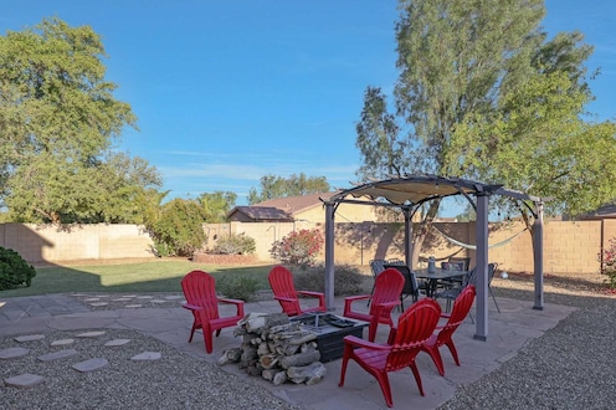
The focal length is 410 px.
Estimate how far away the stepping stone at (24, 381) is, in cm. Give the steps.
Endpoints: (4, 380), (44, 380)
Actual size ≈ 33.4 cm
Apparent size = 44 − 4 = 40 px
Depth = focal length × actual size / apparent size = 410 × 33.4 / 40 = 342.4 cm
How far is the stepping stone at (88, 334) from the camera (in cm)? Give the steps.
Endpoints: (75, 335), (106, 333)
Actual size ≈ 38.5 cm
Apparent size = √((106 − 75)² + (335 − 333)²) = 31 px
Depth = focal length × actual size / apparent size = 410 × 38.5 / 31 = 509.2 cm
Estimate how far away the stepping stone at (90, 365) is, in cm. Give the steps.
Endpoints: (75, 370), (107, 360)
Actual size ≈ 32.2 cm
Apparent size = √((107 − 75)² + (370 − 360)²) = 34 px
Depth = focal length × actual size / apparent size = 410 × 32.2 / 34 = 388.3 cm
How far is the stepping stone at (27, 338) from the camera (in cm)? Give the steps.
Endpoints: (14, 339), (45, 336)
Actual size ≈ 36.6 cm
Apparent size = √((45 − 14)² + (339 − 336)²) = 31 px
Depth = focal length × actual size / apparent size = 410 × 36.6 / 31 = 484.1 cm
